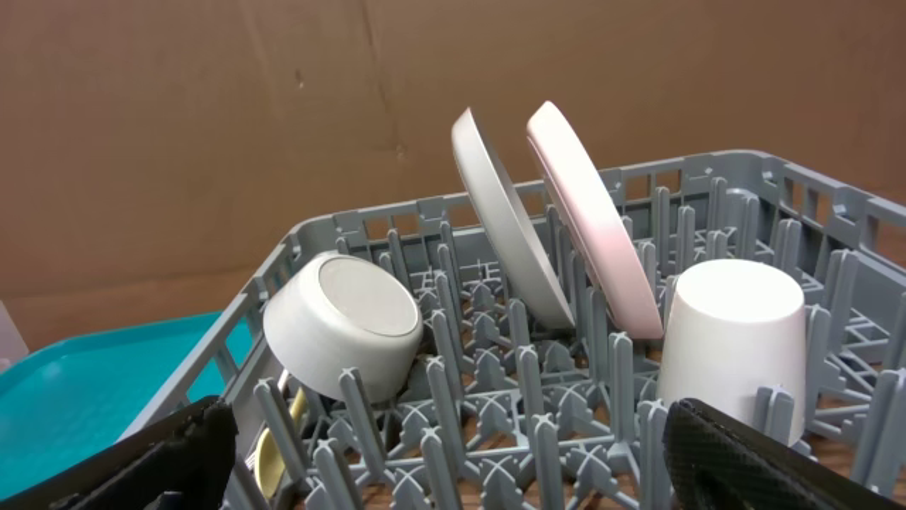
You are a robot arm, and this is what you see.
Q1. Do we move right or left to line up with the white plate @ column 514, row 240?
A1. right

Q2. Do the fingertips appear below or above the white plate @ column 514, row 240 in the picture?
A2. below

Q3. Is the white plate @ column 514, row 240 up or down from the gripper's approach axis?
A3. down

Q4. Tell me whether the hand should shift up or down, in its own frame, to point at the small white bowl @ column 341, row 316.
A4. down

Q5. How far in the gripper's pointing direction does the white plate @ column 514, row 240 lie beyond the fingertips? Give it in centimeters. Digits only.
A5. 18.1

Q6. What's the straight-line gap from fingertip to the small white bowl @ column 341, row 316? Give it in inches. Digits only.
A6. 8.4

